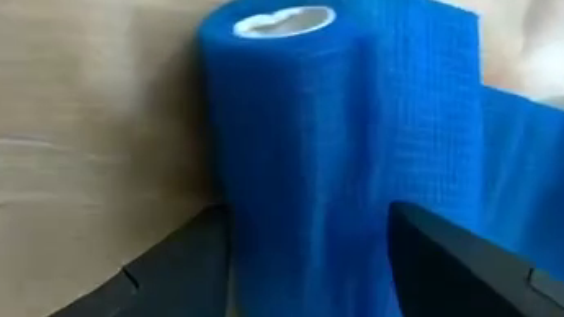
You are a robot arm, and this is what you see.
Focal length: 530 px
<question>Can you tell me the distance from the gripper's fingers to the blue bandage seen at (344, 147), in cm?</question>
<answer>1.8</answer>
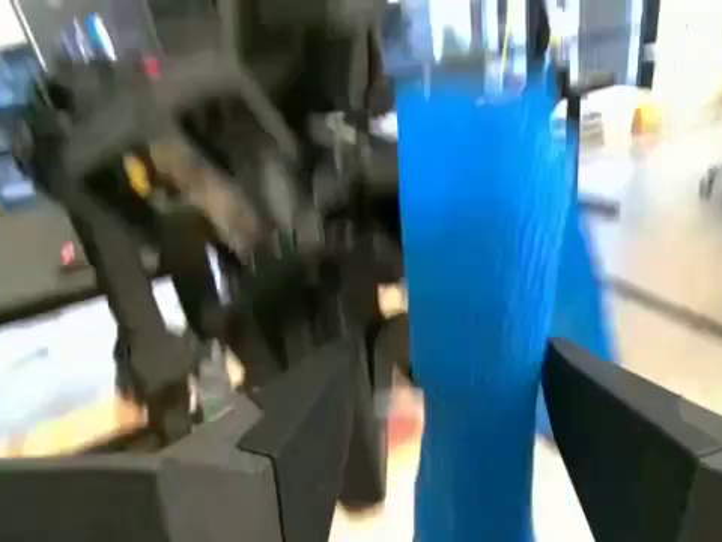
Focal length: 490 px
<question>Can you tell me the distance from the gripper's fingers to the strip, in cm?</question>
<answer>2.3</answer>
